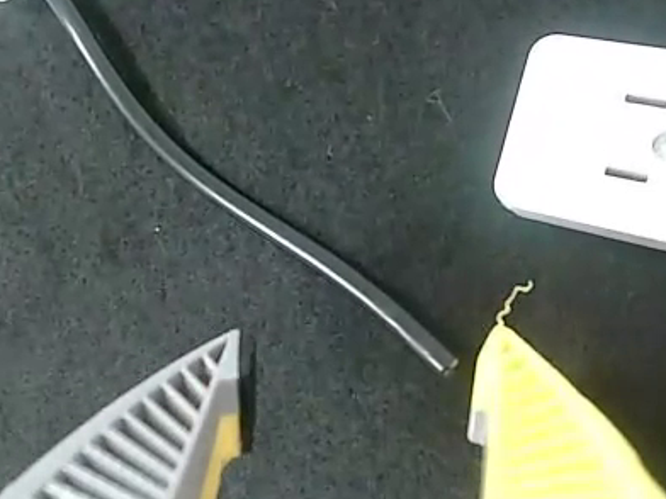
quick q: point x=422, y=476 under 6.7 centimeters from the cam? No
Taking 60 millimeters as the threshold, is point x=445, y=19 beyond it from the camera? Yes
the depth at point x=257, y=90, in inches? 6.5
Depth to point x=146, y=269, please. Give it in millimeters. 169
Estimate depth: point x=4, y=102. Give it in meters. 0.183
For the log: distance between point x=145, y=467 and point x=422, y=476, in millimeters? 70
